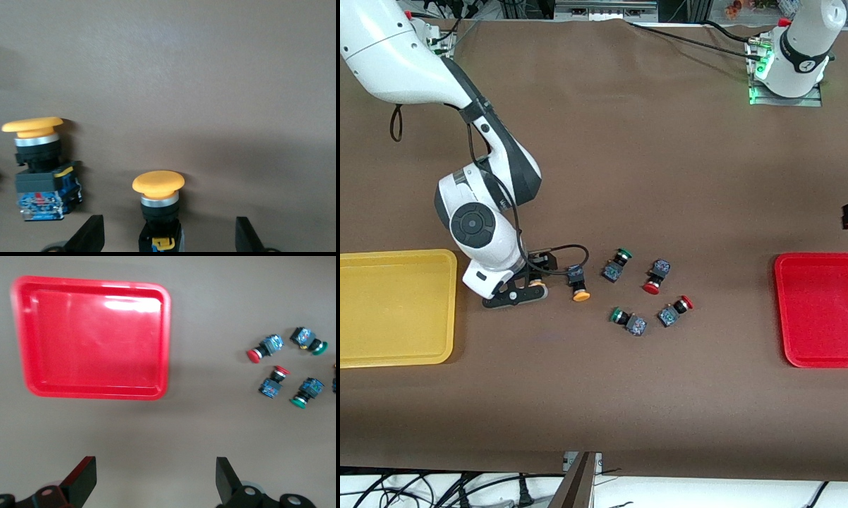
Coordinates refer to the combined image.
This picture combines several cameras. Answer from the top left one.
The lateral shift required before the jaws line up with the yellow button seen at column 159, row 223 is 0.9 centimetres left.
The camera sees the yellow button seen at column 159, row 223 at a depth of 16.4 centimetres.
